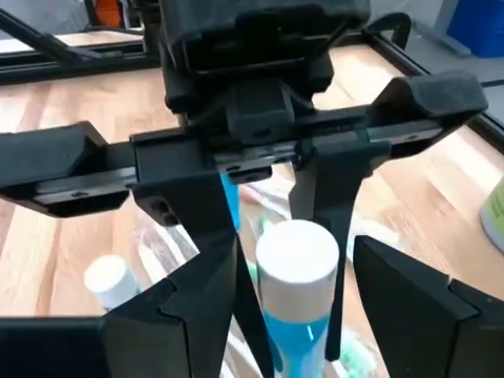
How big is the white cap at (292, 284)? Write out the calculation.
True span ≈ 2.9 cm
Endpoints: (288, 321), (301, 221)
Span in pixels = √((301 − 288)² + (321 − 221)²) = 101 px
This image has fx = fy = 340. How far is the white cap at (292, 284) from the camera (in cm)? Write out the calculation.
Depth = focal length × true span ÷ span in pixels = 340 × 2.9 ÷ 101 = 9.8 cm
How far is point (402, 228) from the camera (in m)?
0.32
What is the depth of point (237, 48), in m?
0.10
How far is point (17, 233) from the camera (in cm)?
31.1
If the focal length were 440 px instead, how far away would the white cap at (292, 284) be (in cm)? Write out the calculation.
Depth = focal length × true span ÷ span in pixels = 440 × 2.9 ÷ 101 = 12.6 cm
